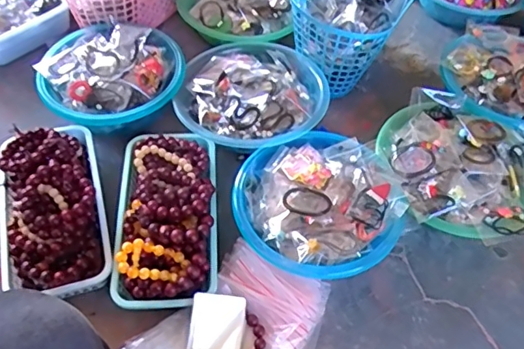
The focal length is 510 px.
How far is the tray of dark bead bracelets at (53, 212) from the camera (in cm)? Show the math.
Opposite edges: (55, 127), (62, 298)
Actual span ≈ 22.9 cm
Span in the image = √((62 - 55)² + (298 - 127)²) = 171 px
Distance from the camera = focal length · actual span / span in the image = 510 · 22.9 / 171 = 68.3 cm
